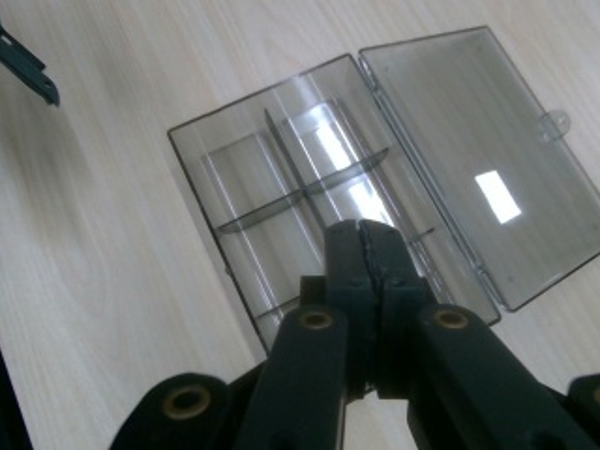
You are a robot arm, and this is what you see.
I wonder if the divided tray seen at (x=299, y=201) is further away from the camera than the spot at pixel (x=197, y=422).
Yes
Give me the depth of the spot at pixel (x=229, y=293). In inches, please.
10.5 inches
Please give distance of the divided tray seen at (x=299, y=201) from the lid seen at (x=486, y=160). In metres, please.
0.136 metres
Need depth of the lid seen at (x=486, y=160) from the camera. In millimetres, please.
281 millimetres
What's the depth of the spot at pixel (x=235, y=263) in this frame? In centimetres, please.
27.1 centimetres
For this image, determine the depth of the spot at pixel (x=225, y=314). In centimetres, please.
26.4 centimetres
